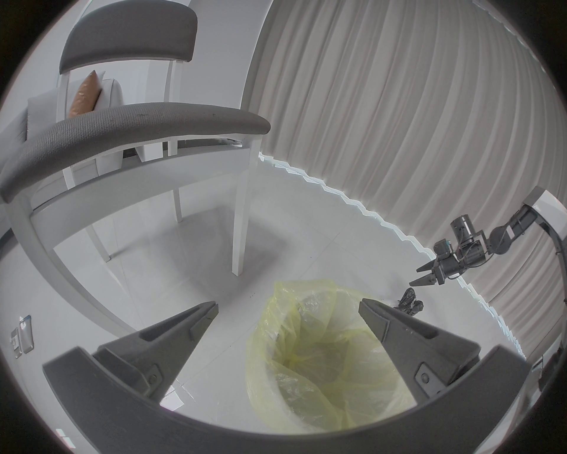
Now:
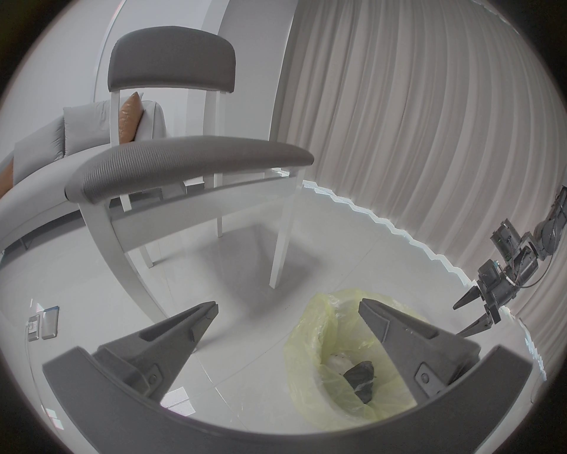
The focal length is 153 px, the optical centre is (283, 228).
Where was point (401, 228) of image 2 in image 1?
[372, 210]
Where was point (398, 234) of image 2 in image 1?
[369, 216]
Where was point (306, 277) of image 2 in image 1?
[273, 261]
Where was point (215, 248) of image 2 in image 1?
[175, 235]
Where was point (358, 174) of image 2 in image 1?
[330, 155]
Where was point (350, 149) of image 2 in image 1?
[323, 128]
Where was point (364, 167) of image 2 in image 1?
[336, 148]
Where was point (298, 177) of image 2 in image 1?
[252, 149]
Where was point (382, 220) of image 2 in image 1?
[353, 201]
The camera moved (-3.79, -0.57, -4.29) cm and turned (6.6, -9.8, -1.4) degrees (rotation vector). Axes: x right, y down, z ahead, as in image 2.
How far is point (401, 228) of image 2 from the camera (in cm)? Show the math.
In image 1: (372, 210)
Lens distortion: too large to triangulate
Estimated depth ~ 109.8 cm
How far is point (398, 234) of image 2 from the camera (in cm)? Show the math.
In image 1: (369, 216)
Lens distortion: too large to triangulate
Estimated depth ~ 109.5 cm
